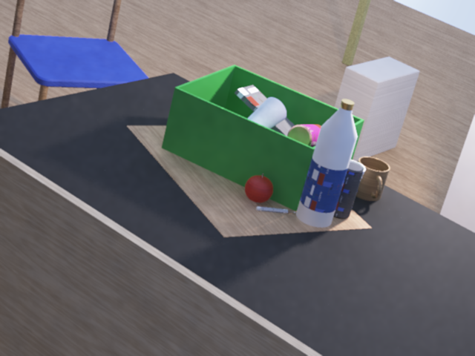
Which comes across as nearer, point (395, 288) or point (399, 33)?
point (395, 288)

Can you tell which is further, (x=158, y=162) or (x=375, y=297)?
(x=158, y=162)

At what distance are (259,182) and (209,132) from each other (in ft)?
0.662

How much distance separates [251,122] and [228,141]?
3.41 inches

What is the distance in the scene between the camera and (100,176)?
2.686 meters

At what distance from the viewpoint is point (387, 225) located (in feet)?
9.204

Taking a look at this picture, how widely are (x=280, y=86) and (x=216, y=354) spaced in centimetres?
126.0

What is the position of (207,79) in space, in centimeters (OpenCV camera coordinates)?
(-7.8, -25.6, 295.9)

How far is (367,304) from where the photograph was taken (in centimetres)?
243.5

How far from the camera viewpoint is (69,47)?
13.993 ft

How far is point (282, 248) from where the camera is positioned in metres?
2.571

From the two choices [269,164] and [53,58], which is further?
[53,58]

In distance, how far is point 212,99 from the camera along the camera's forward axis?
3.034 meters

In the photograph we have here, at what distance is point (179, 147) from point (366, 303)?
70.2 centimetres

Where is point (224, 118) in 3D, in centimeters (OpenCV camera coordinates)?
(-3.2, -14.7, 278.3)

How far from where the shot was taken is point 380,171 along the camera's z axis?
287.4 cm

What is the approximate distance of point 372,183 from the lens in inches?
113.63
